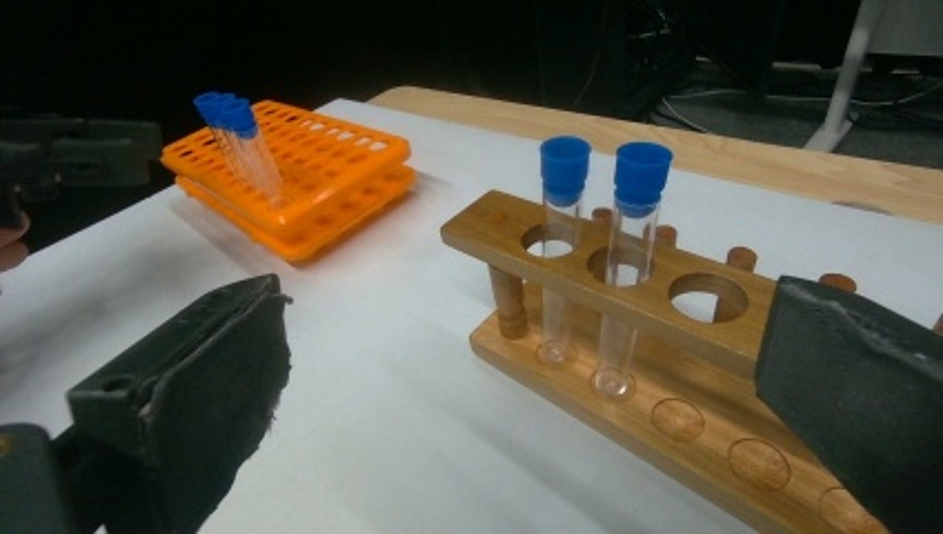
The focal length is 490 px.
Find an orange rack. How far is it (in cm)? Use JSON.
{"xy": [345, 172], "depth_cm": 34.8}
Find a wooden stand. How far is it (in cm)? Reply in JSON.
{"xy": [692, 421], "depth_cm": 19.3}
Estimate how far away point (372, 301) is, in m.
0.309
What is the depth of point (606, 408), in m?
0.205
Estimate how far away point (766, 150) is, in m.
0.392
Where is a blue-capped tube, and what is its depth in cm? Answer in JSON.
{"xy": [643, 159], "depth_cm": 14.3}
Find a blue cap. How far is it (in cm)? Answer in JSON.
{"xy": [563, 150], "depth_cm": 15.6}
